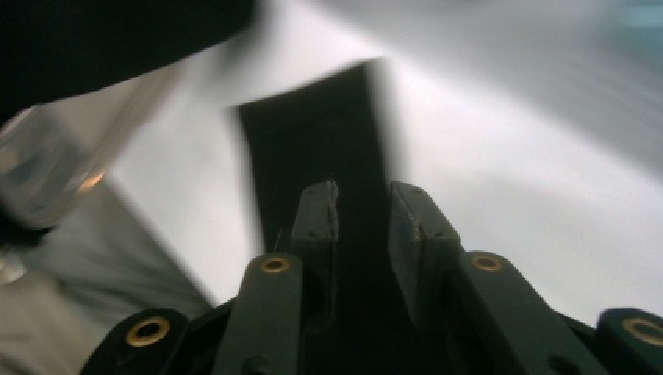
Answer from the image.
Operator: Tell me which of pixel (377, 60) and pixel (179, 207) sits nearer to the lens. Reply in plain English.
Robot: Looks like pixel (377, 60).
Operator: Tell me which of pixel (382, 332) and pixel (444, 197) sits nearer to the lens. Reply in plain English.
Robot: Looks like pixel (382, 332).
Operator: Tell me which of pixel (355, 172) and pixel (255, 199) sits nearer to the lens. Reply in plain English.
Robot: Looks like pixel (355, 172).
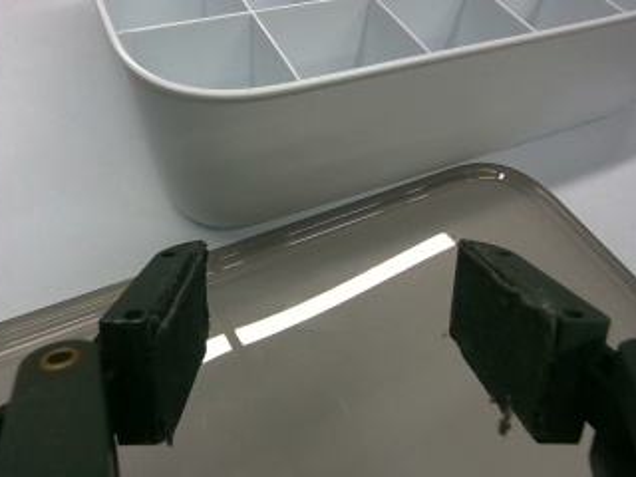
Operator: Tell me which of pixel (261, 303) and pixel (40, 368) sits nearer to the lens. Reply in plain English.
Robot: Looks like pixel (40, 368).
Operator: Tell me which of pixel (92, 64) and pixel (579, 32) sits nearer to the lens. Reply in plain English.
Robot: Looks like pixel (579, 32).
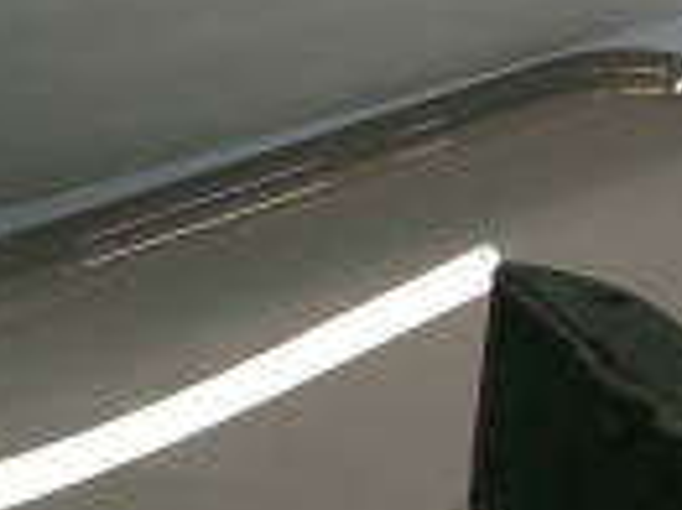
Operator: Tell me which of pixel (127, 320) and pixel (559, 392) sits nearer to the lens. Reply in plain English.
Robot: Looks like pixel (559, 392).
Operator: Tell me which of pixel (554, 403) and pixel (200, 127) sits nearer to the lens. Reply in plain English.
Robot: Looks like pixel (554, 403).
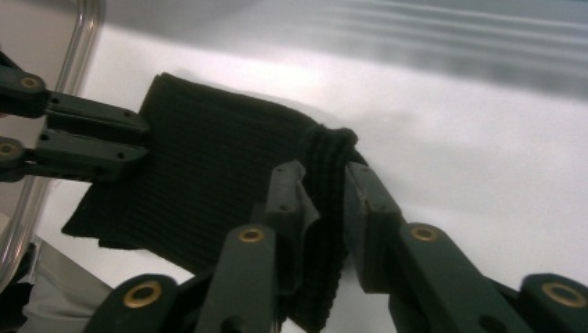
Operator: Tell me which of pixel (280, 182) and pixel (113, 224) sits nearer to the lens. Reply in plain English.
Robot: Looks like pixel (280, 182).
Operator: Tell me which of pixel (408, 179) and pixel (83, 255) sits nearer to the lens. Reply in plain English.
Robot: Looks like pixel (408, 179).
